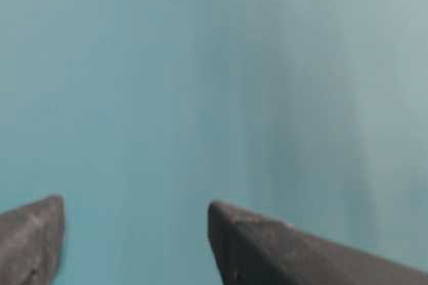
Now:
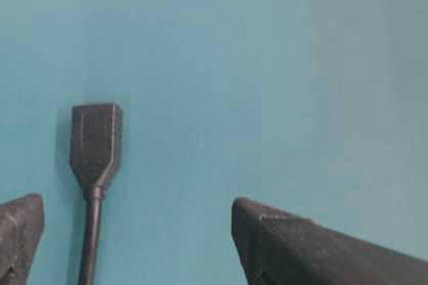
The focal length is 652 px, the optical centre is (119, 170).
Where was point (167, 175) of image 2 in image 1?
[94, 265]
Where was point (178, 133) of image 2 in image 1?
[103, 236]
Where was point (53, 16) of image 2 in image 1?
[18, 152]
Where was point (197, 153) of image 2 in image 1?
[116, 250]
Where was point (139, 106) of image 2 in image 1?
[76, 216]
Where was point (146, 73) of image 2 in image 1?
[82, 193]
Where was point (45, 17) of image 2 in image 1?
[12, 152]
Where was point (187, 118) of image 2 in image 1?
[110, 226]
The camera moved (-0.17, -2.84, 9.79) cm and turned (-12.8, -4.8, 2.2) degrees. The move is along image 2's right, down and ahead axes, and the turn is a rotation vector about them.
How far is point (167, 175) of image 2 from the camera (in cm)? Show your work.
In image 1: (94, 265)
Lens distortion: small
With the camera's turn undone = (94, 265) rotated by (12.8, 4.8, -2.2) degrees = (150, 118)
Parallax in y = 118 - 175 = -57 px
Pixels from centre = 118 - 170 = -52 px
Depth = (focal length · move down - pixels from centre · move ahead) / parallax = (652 · (-2.84) - (-52) · 9.79) / (-57) = (-1851.68 - (-509.08)) / (-57) = -1342.6 / (-57) = 23.6 cm
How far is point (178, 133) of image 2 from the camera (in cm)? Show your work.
In image 1: (103, 236)
Lens distortion: small
With the camera's turn undone = (103, 236) rotated by (12.8, 4.8, -2.2) degrees = (158, 89)
Parallax in y = 89 - 133 = -44 px
Pixels from centre = 89 - 170 = -81 px
Depth = (focal length · move down - pixels from centre · move ahead) / parallax = (652 · (-2.84) - (-81) · 9.79) / (-44) = (-1851.68 - (-792.99)) / (-44) = -1058.69 / (-44) = 24.1 cm
